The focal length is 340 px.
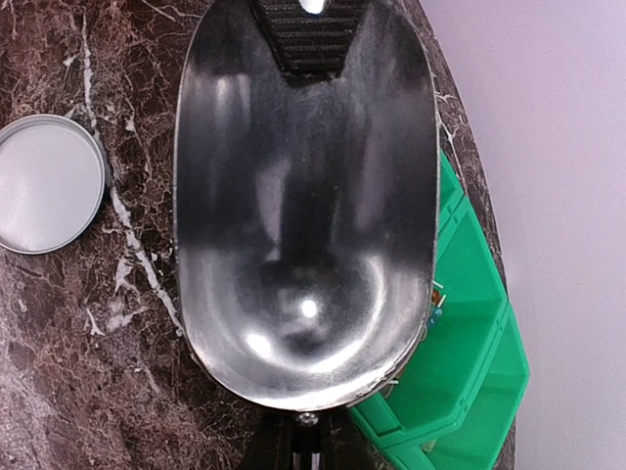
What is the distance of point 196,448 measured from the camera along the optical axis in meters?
0.18

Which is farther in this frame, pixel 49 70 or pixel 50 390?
pixel 49 70

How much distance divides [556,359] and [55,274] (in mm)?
641

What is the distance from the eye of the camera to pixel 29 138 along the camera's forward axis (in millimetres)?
152

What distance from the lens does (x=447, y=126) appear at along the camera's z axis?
42.8 centimetres

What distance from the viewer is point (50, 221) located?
15.5 centimetres

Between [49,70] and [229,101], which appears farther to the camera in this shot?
[49,70]

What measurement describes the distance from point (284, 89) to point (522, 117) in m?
0.51

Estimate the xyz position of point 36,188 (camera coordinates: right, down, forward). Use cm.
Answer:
(-15.8, -2.8, 15.3)

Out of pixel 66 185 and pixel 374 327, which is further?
pixel 66 185

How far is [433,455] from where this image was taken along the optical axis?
0.948ft

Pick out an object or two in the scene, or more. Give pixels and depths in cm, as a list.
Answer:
- empty metal scoop (303,225): 8.6 cm

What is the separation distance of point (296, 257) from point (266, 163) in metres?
0.03

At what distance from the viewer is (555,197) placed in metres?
0.41

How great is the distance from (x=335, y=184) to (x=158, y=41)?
22.3cm

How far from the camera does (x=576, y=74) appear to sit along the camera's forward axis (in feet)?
1.12

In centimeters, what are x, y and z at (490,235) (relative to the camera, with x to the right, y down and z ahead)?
(27.9, 0.0, 44.8)

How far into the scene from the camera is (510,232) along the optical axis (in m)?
0.48
